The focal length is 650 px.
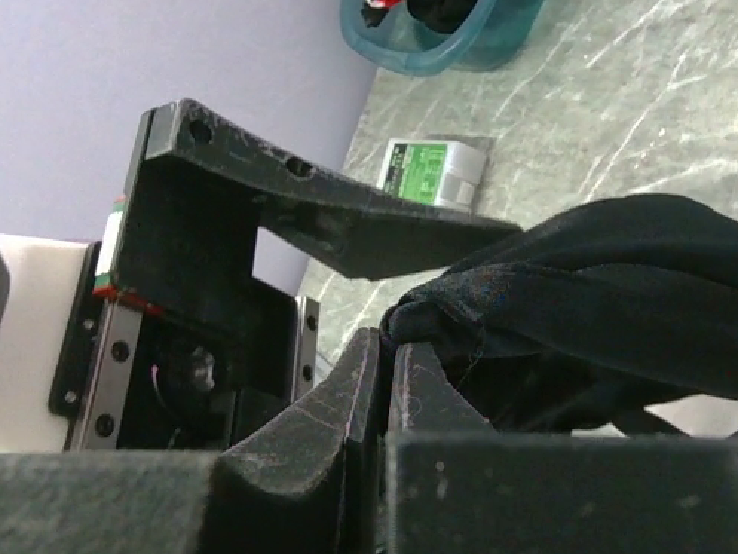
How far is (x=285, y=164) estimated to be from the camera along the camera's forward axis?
211 mm

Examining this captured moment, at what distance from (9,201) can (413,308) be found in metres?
0.618

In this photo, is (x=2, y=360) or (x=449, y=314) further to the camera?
(x=2, y=360)

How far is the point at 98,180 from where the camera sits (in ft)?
2.226

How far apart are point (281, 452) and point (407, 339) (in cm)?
6.4

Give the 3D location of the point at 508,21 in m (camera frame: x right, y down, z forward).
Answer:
(0.127, -0.231, 0.568)

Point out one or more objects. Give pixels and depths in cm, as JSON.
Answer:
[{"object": "bra", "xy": [657, 302], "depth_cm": 16.2}]

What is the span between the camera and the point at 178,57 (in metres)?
0.679

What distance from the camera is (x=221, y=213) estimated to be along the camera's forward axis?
0.698 ft

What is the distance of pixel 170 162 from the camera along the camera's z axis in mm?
194

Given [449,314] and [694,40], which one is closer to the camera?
[449,314]

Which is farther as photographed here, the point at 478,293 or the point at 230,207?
the point at 230,207

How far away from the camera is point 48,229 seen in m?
0.671

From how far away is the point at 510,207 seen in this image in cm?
56.6

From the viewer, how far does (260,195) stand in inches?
8.12

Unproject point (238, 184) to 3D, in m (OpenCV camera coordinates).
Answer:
(-0.040, -0.028, 0.201)

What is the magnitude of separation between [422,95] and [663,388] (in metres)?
0.572

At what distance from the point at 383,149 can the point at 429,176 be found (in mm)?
153
